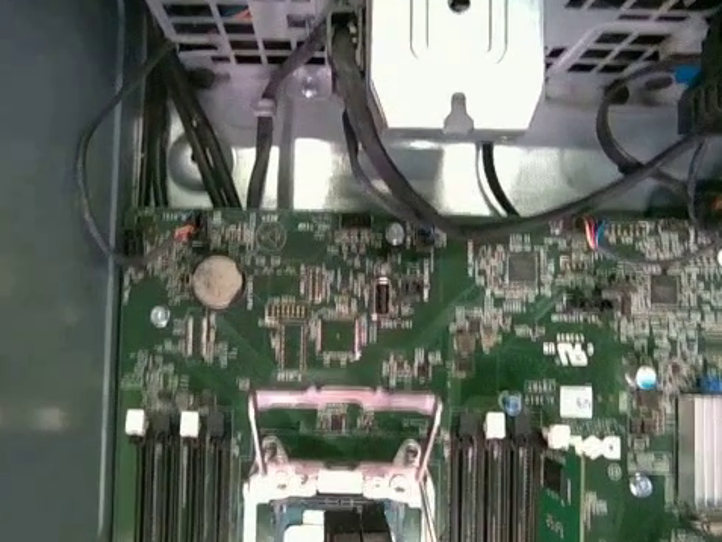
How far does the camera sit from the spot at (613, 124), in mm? Roughly 271 millimeters from the viewpoint.
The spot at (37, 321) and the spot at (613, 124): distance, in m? They're about 0.242 meters apart.
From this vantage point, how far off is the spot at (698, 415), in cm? Maybe 23.8 centimeters.
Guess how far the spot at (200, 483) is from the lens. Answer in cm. That's 23.0 centimeters.
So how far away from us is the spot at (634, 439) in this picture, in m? It's roughly 0.246 meters from the lens.
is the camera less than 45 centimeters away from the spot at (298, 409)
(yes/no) yes
